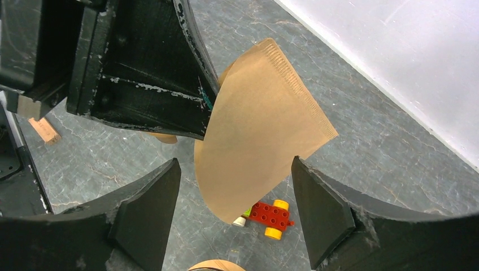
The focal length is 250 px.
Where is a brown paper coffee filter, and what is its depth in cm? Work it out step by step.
Location: (270, 126)
Edges: (196, 172), (302, 84)
Size in pixels = sqrt((302 - 196)**2 + (172 - 84)**2) = 138 px
Physical size ~ 8.4 cm
Distance from the camera = focal length * physical size / size in pixels = 250 * 8.4 / 138 = 15.2 cm
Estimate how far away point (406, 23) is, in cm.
48.5
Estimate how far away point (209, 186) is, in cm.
16.5
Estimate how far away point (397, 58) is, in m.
0.534
